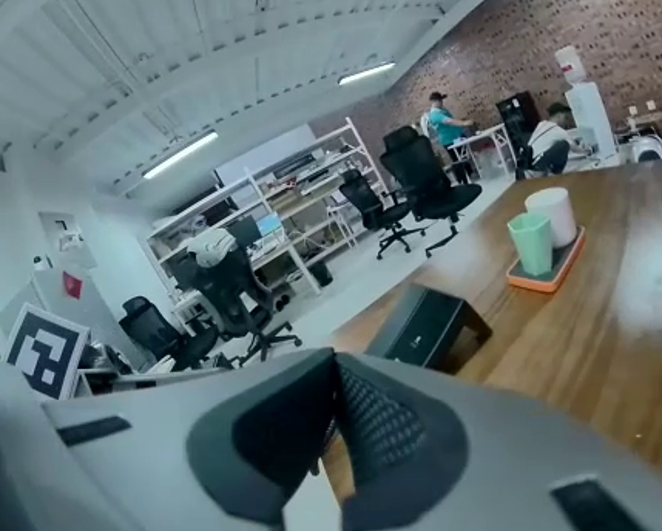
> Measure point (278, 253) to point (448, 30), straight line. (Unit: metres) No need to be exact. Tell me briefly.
~4.1 metres
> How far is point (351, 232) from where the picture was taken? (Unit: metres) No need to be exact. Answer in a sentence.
I'd say 3.5 metres.
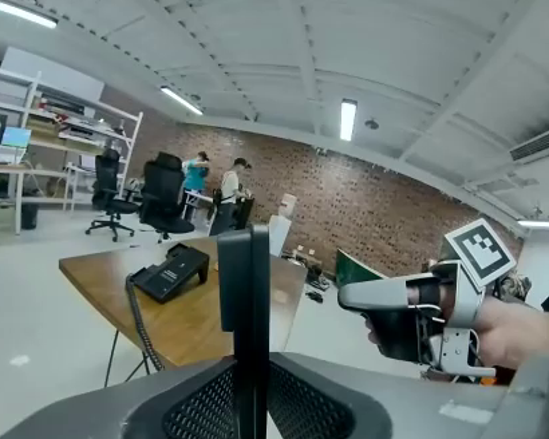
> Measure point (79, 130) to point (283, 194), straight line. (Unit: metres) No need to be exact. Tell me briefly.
~3.8 metres
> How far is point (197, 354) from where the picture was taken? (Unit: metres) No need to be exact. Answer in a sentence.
I'd say 0.3 metres.
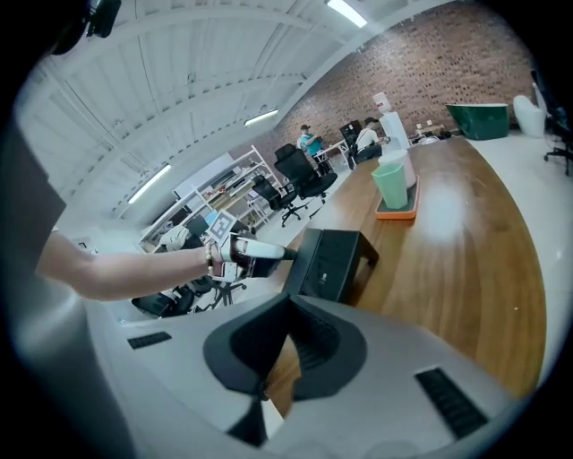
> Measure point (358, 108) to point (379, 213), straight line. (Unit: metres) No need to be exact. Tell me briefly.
~3.5 metres
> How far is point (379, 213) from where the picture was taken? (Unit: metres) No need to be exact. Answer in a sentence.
I'd say 0.3 metres.
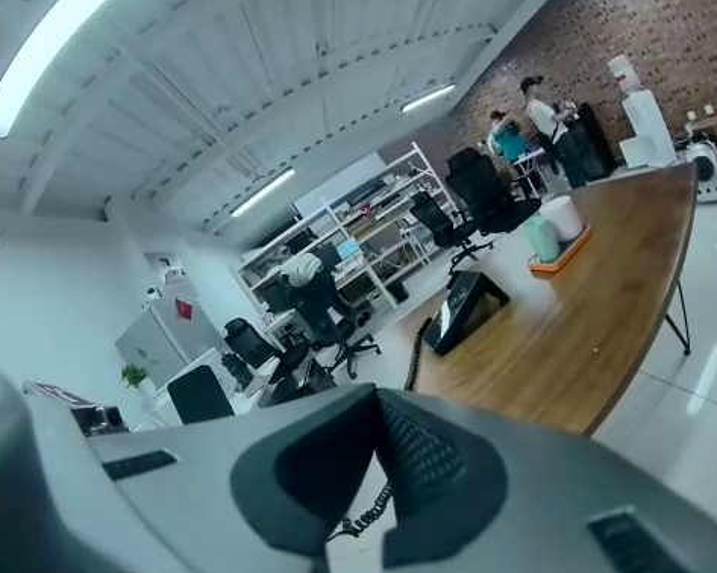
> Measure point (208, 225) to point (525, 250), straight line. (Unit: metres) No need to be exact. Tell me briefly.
~4.6 metres
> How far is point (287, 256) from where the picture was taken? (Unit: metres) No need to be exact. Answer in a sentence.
I'd say 3.9 metres.
